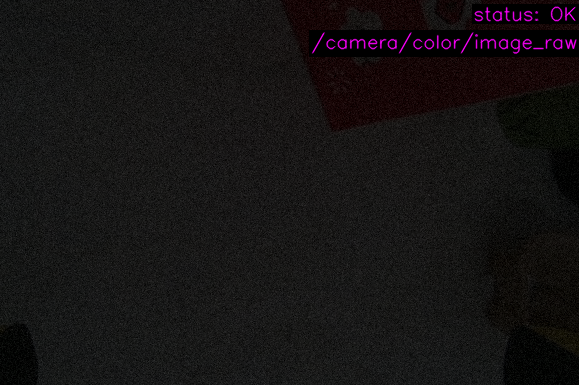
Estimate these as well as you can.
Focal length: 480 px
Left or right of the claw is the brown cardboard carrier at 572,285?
right
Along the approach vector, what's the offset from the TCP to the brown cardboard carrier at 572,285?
0.266 metres
